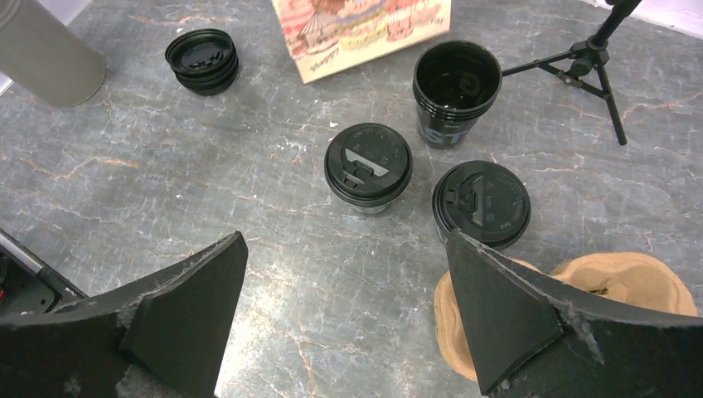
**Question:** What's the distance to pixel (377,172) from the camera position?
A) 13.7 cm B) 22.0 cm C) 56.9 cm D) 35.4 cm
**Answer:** D

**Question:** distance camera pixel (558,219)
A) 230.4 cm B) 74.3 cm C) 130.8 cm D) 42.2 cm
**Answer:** D

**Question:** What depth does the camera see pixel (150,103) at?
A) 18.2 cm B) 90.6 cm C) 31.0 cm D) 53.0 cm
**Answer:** D

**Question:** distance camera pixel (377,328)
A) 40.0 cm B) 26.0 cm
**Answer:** A

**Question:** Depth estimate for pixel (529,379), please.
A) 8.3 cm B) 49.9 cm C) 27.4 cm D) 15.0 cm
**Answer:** A

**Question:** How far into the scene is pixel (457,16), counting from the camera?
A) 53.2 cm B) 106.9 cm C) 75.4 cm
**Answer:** A

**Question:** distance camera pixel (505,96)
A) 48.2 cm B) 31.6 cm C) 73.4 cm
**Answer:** A

